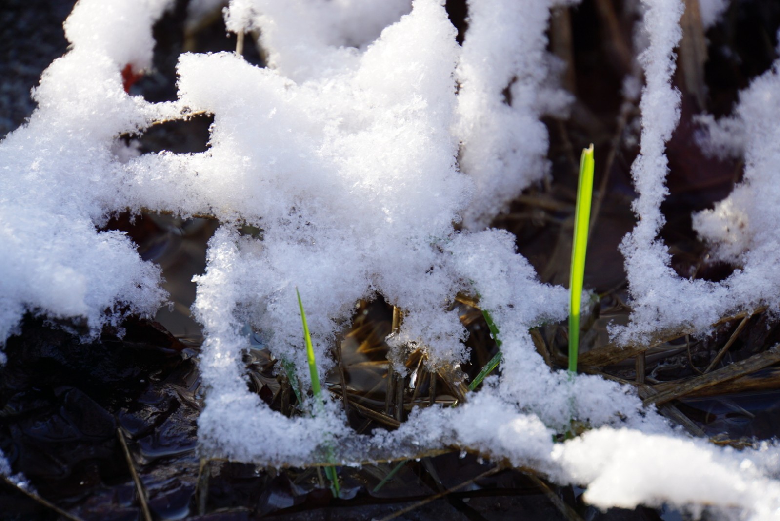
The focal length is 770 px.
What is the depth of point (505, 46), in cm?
28.6
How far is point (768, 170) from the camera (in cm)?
26.5
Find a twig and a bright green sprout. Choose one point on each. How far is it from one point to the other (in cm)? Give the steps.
Twig: pixel (662, 337), depth ≈ 24.0 cm
Bright green sprout: pixel (579, 253), depth ≈ 19.7 cm
Difference in the image plane ≈ 4.5 cm
Depth difference = 24.0 − 19.7 = 4.3 cm
Straight-line distance = √(difference in the image plane² + depth difference²) = √(4.5² + 4.3²) = 6.2 cm
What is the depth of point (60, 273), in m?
0.216
